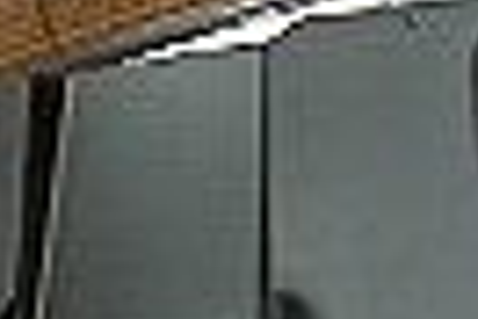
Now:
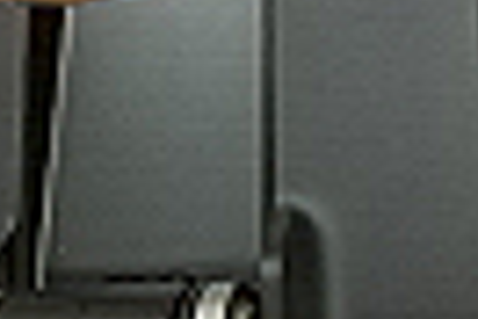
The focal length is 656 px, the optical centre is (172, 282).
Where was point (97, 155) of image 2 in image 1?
[95, 227]
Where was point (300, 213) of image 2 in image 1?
[294, 298]
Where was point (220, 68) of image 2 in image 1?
[218, 146]
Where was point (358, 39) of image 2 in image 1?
[354, 130]
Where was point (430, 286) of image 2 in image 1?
out of view
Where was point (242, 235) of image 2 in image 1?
[237, 315]
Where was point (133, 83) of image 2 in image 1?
[133, 156]
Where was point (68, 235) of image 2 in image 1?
[67, 306]
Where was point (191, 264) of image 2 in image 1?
out of view
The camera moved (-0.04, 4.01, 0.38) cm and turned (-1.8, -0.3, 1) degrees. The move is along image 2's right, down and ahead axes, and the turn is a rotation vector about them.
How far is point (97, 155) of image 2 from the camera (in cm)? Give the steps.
In image 1: (95, 227)
Lens distortion: small
Without the rotation = (95, 227) rotated by (1.8, 0.3, -1) degrees = (97, 208)
Parallax in y = 208 - 155 = 53 px
Pixels from centre = 208 - 282 = -74 px
Depth = (focal length * move down - pixels from centre * move ahead) / parallax = (656 * 4.01 - (-74) * 0.38) / 53 = (2630.56 - (-28.12)) / 53 = 2658.68 / 53 = 50.2 cm
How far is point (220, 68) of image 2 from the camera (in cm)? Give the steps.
In image 1: (218, 146)
Lens distortion: small
Without the rotation = (218, 146) rotated by (1.8, 0.3, -1) degrees = (219, 123)
Parallax in y = 123 - 68 = 55 px
Pixels from centre = 123 - 282 = -159 px
Depth = (focal length * move down - pixels from centre * move ahead) / parallax = (656 * 4.01 - (-159) * 0.38) / 55 = (2630.56 - (-60.42)) / 55 = 2690.98 / 55 = 48.9 cm
